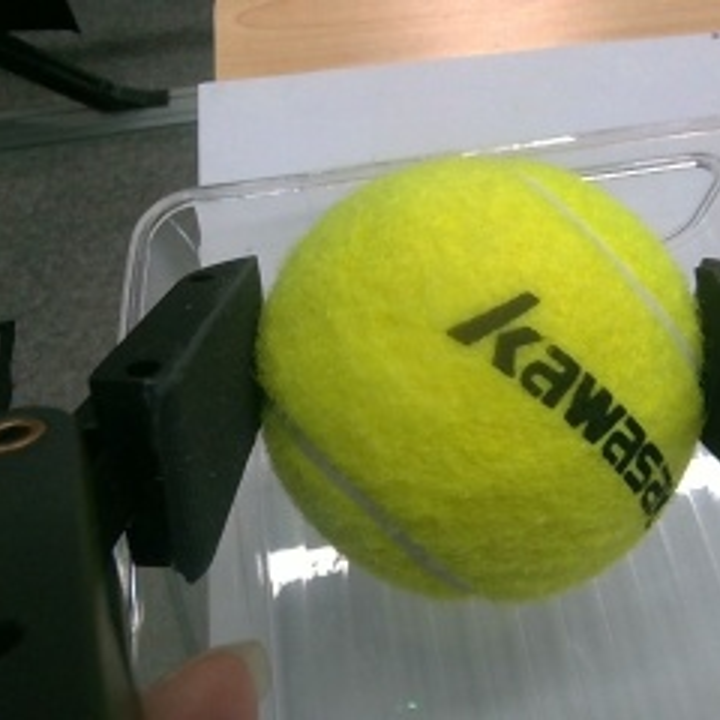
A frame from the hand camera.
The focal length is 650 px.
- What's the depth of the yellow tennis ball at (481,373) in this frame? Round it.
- 7 cm from the camera.
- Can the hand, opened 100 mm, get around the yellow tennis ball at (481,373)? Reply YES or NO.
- YES
